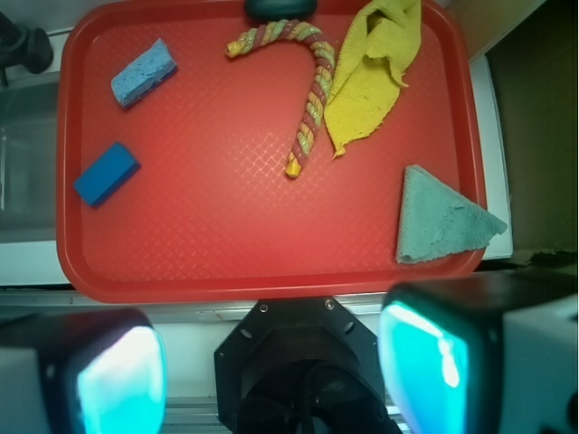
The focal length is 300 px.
Is the blue sponge at pixel [146, 72]'s width bigger than 2 cm?
yes
Estimate the actual length of the blue sponge at pixel [146, 72].
I'd guess 6.4 cm.
what depth is the blue sponge at pixel [146, 72] at
About 27.0 cm.
